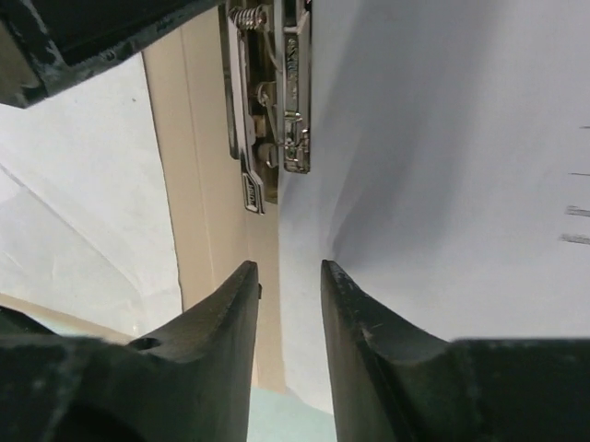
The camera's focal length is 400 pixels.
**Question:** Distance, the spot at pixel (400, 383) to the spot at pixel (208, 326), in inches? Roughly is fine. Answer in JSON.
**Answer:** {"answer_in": 2}

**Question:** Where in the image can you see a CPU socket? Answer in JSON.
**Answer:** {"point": null}

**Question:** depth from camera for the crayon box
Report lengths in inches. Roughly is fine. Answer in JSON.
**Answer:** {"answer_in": null}

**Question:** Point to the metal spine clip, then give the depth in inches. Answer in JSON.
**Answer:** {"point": [265, 121], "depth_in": 6}

